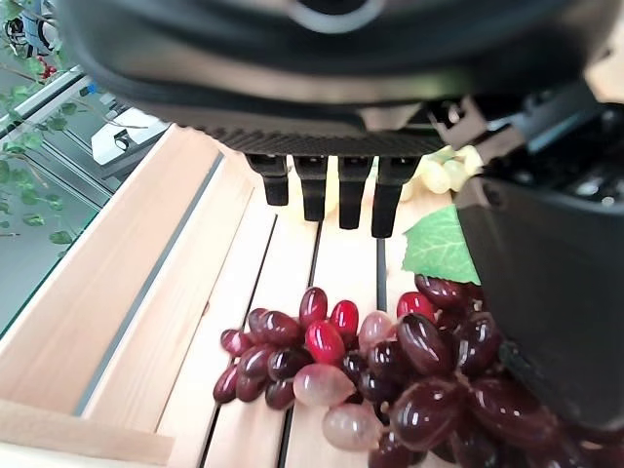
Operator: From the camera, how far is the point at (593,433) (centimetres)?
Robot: Maybe 10.3 centimetres.
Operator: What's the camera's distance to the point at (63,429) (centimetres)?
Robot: Close to 17.8 centimetres.
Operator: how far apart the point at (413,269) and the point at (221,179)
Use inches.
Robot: Straight line: 10.0 inches.
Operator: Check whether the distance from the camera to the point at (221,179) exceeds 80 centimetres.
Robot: no
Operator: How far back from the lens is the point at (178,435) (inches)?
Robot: I'd say 7.8 inches.
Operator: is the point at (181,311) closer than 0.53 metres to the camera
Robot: yes
